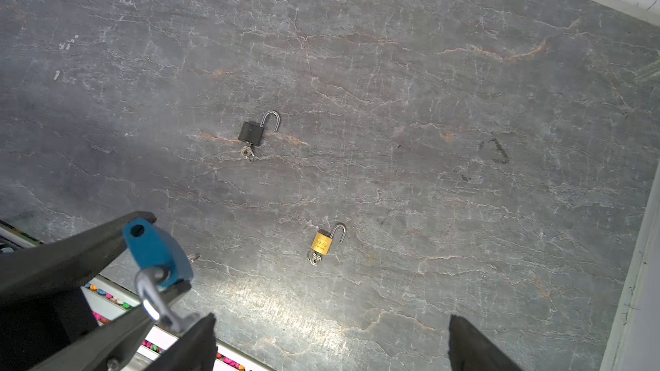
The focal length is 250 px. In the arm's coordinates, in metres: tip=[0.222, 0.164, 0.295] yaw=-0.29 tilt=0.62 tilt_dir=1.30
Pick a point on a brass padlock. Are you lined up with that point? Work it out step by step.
Brass padlock: at (321, 243)
Going straight down, the gripper lands at: (332, 255)
Offset right in the image: about -0.017 m
Offset up in the image: about 0.017 m
Image right, in the arm's axes = (cos(yaw), sin(yaw)) = (cos(-0.29), sin(-0.29)) = (0.958, -0.286)
Image up, in the arm's axes = (-sin(yaw), cos(yaw)) = (0.286, 0.958)
Move = offset right * image right + offset up * image up = -0.017 * (0.958, -0.286) + 0.017 * (0.286, 0.958) = (-0.011, 0.021) m
Goal = tip + move = (0.222, 0.164) + (-0.011, 0.021) = (0.211, 0.185) m
Distance to move = sqrt((-0.011)^2 + 0.021^2) = 0.024 m
Lined up (within 0.02 m)? 0.024 >= 0.02, so no
